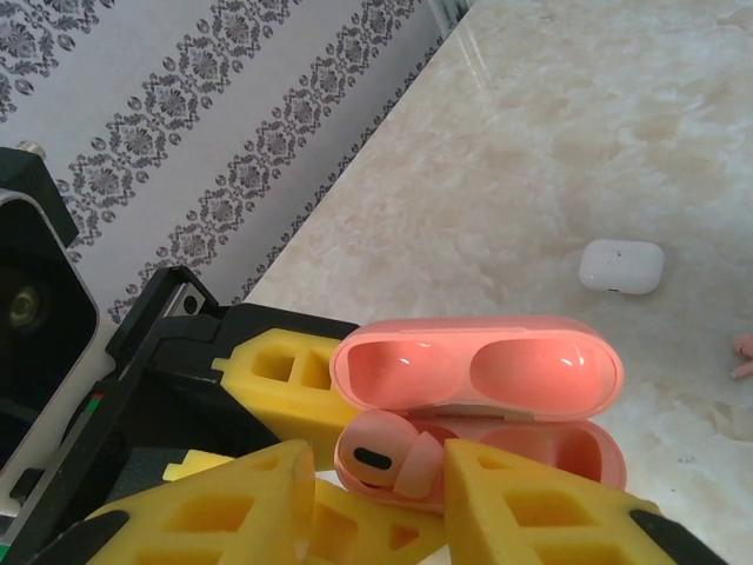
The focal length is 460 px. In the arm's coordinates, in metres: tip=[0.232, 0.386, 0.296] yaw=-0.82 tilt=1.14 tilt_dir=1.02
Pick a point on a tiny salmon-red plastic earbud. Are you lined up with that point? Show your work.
Tiny salmon-red plastic earbud: pixel (382, 450)
Spot straight below the gripper: (379, 462)
Gap right in the image ≈ 0.001 m
Gap up in the image ≈ 0.002 m
Image right, in the arm's axes = (cos(yaw), sin(yaw)) = (cos(-0.82), sin(-0.82)) = (0.682, -0.731)
Image up, in the arm's axes = (-sin(yaw), cos(yaw)) = (0.731, 0.682)
Move = gap right * image right + gap up * image up = 0.001 * (0.682, -0.731) + 0.002 * (0.731, 0.682) = (0.002, 0.001) m
Target = tip + move = (0.232, 0.386) + (0.002, 0.001) = (0.234, 0.387) m
Distance to move = sqrt(0.002^2 + 0.001^2) = 0.002 m
Lined up (within 0.02 m)? 0.002 < 0.02, so yes
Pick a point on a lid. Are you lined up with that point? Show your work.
Lid: pixel (539, 367)
Spot straight below the gripper: (379, 462)
Gap right in the image ≈ 0.033 m
Gap up in the image ≈ 0.016 m
Image right, in the arm's axes = (cos(yaw), sin(yaw)) = (cos(-0.82), sin(-0.82)) = (0.682, -0.731)
Image up, in the arm's axes = (-sin(yaw), cos(yaw)) = (0.731, 0.682)
Move = gap right * image right + gap up * image up = 0.033 * (0.682, -0.731) + 0.016 * (0.731, 0.682) = (0.034, -0.013) m
Target = tip + move = (0.232, 0.386) + (0.034, -0.013) = (0.266, 0.373) m
Distance to move = sqrt(0.034^2 + (-0.013)^2) = 0.036 m
Lined up (within 0.02 m)? 0.036 >= 0.02, so no
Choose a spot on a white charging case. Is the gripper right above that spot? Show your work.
White charging case: pixel (615, 265)
Spot straight below the gripper: (379, 462)
Gap right in the image ≈ 0.070 m
Gap up in the image ≈ 0.199 m
Image right, in the arm's axes = (cos(yaw), sin(yaw)) = (cos(-0.82), sin(-0.82)) = (0.682, -0.731)
Image up, in the arm's axes = (-sin(yaw), cos(yaw)) = (0.731, 0.682)
Move = gap right * image right + gap up * image up = 0.070 * (0.682, -0.731) + 0.199 * (0.731, 0.682) = (0.193, 0.085) m
Target = tip + move = (0.232, 0.386) + (0.193, 0.085) = (0.425, 0.471) m
Distance to move = sqrt(0.193^2 + 0.085^2) = 0.211 m
Lined up (within 0.02 m)? 0.211 >= 0.02, so no
